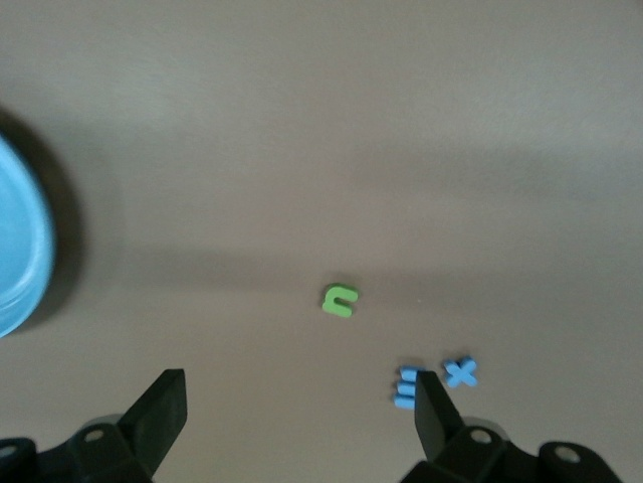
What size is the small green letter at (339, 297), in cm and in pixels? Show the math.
Real span ≈ 2.6 cm
Edges: (334, 314), (345, 283)
Span in pixels = √((345 − 334)² + (314 − 283)²) = 33 px
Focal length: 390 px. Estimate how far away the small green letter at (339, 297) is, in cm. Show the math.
Distance = focal length × real span ÷ span in pixels = 390 × 2.6 ÷ 33 = 30.7 cm
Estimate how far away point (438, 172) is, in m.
0.28
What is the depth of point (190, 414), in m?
0.35
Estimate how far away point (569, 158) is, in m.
0.28
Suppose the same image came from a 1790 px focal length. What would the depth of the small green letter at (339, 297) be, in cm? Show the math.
Distance = focal length × real span ÷ span in pixels = 1790 × 2.6 ÷ 33 = 141.0 cm
